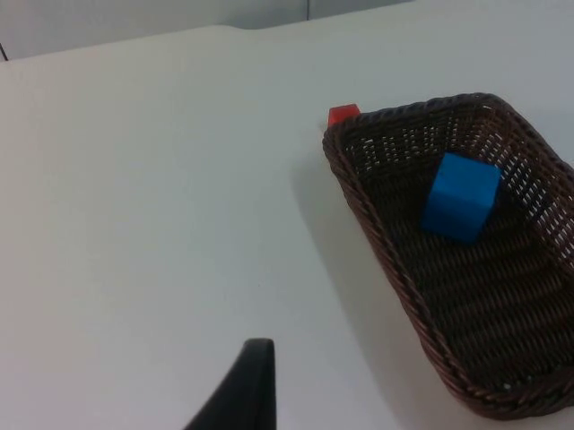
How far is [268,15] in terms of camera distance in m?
0.77

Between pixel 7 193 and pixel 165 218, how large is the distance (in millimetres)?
159

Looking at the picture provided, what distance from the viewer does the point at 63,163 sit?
566 mm

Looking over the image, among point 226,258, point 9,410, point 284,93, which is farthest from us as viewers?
point 284,93

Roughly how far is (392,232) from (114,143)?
1.007ft

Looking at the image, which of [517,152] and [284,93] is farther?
[284,93]

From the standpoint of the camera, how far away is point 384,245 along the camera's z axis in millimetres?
417

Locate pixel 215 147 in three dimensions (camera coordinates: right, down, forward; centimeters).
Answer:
(-8.0, -8.3, 58.5)

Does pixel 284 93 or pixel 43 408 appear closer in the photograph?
pixel 43 408

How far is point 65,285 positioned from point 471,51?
1.828 ft

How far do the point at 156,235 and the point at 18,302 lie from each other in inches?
4.91

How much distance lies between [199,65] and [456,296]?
42.4cm

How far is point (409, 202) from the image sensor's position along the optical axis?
1.721 feet

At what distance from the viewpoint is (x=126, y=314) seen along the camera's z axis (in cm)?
45.1

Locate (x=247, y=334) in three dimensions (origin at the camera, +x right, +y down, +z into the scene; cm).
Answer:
(-3.5, 8.8, 43.9)

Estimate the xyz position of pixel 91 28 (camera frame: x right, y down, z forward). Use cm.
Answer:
(-24.9, -24.6, 69.3)

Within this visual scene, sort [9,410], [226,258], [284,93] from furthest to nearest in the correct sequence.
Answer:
[284,93] > [226,258] > [9,410]

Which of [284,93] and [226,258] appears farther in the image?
[284,93]

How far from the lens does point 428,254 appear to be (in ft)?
1.59

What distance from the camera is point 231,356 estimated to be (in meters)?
0.43

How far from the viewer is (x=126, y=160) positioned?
0.57m

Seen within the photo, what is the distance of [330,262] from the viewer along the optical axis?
0.49 meters

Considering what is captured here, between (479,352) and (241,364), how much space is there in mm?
338
